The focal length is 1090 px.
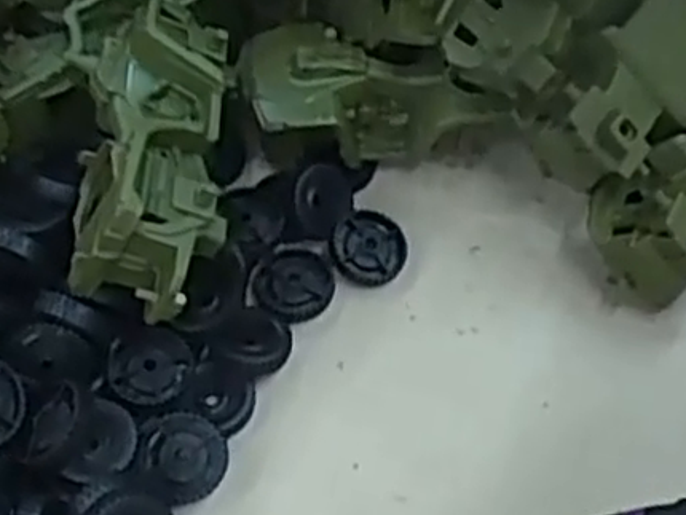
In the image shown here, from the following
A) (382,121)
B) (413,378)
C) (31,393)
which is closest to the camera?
(31,393)

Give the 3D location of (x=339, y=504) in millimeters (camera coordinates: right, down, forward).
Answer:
(-2, 126, 550)

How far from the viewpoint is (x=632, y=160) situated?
58.0cm

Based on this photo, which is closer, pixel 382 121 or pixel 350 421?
pixel 350 421

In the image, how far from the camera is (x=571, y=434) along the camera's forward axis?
578 mm

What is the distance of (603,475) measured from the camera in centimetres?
56.3

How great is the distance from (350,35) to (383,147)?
0.229ft

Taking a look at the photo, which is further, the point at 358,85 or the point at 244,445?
the point at 358,85

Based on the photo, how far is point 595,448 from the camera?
0.573m

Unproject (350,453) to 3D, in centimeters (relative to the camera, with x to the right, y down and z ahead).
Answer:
(0.4, 10.3, 56.5)

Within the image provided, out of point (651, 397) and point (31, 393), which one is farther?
point (651, 397)

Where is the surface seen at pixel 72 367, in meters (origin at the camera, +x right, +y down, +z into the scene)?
(-0.139, 0.057, 0.558)

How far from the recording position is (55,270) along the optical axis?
0.553m

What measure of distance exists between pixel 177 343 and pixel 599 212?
9.49 inches

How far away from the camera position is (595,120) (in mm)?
570

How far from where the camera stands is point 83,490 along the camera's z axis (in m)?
0.513

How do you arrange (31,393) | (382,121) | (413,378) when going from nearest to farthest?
(31,393), (413,378), (382,121)

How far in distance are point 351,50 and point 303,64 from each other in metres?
0.029

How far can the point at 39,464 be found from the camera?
51.7 centimetres

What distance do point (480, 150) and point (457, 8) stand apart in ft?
0.384

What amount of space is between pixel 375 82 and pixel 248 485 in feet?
0.797

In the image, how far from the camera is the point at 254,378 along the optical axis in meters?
0.580

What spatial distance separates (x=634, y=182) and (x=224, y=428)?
0.847ft
